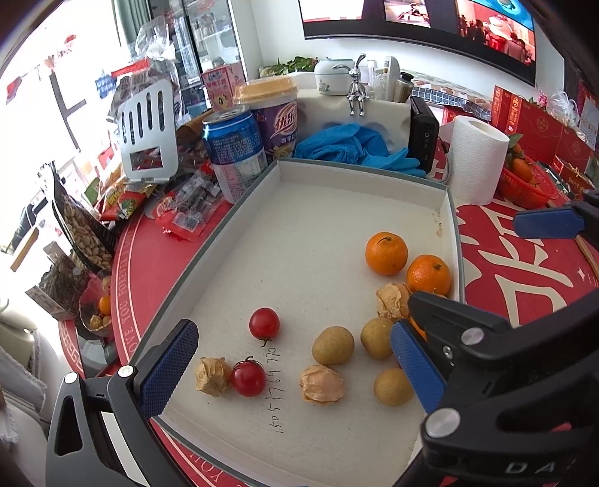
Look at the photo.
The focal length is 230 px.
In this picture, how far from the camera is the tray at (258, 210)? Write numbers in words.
Twenty-five centimetres.
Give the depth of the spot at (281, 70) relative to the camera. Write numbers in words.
One hundred forty-one centimetres.
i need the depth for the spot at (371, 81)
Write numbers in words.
Twenty-one centimetres.
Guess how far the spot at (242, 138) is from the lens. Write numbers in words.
Twenty-one centimetres.
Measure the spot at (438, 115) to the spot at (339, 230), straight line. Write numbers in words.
One hundred fifty-four centimetres.
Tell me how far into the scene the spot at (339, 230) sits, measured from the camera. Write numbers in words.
Twenty-two centimetres.
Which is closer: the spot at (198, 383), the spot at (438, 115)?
The spot at (198, 383).
